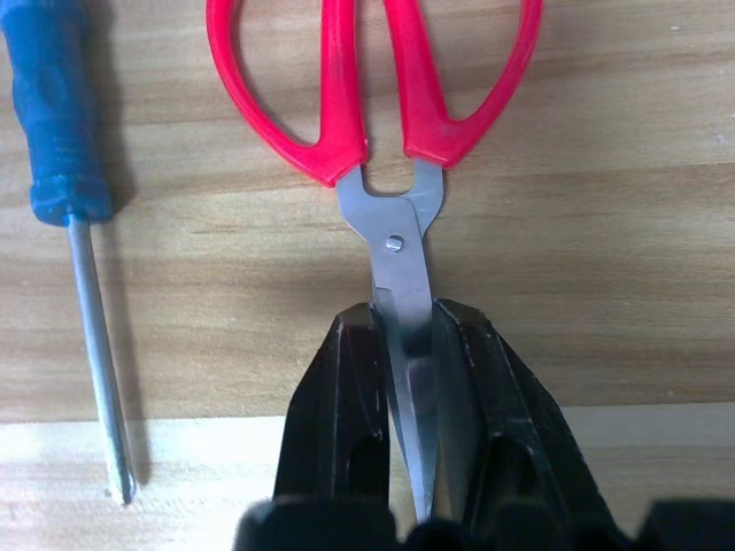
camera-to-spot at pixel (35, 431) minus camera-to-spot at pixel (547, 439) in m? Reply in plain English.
The spot at pixel (35, 431) is farther from the camera than the spot at pixel (547, 439) by 0.053 metres.
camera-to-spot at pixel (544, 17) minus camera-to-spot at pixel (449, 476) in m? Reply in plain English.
The spot at pixel (544, 17) is farther from the camera than the spot at pixel (449, 476) by 0.042 metres.
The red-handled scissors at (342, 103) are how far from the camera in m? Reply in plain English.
Measured from the camera, the red-handled scissors at (342, 103) are 0.117 metres away.
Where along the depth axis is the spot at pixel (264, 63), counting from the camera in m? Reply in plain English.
The camera sees the spot at pixel (264, 63) at a depth of 0.126 metres.
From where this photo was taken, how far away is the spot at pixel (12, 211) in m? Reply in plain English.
The estimated depth of the spot at pixel (12, 211) from the camera is 0.130 metres.
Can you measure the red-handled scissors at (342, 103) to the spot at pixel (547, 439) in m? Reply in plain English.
The red-handled scissors at (342, 103) and the spot at pixel (547, 439) sit about 0.092 metres from each other.
